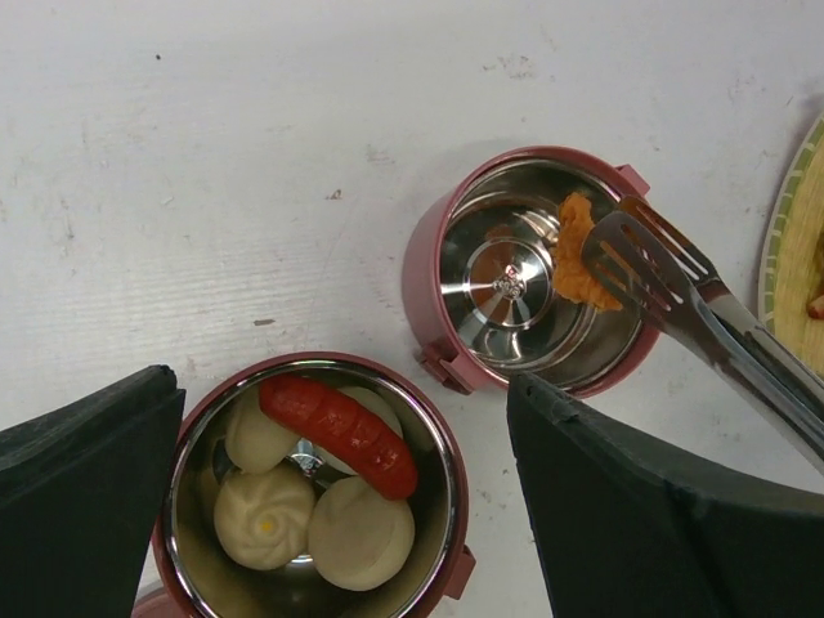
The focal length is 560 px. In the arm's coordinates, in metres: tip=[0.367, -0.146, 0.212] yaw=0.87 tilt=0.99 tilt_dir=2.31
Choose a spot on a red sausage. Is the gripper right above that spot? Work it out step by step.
Red sausage: at (308, 406)
Spot straight below the gripper: (303, 373)
Error right in the picture ≈ 0.002 m
Error up in the picture ≈ -0.015 m
Picture right, in the arm's axes = (cos(yaw), sin(yaw)) = (cos(0.87), sin(0.87)) = (0.645, 0.764)
Picture up, in the arm's axes = (-sin(yaw), cos(yaw)) = (-0.764, 0.645)
Move = error right * picture right + error up * picture up = 0.002 * (0.645, 0.764) + (-0.015) * (-0.764, 0.645) = (0.013, -0.008) m
New position = tip + move = (0.367, -0.146) + (0.013, -0.008) = (0.380, -0.154) m
Distance to move = sqrt(0.013^2 + (-0.008)^2) = 0.015 m
Lined up (within 0.02 m)? 0.015 < 0.02, so yes
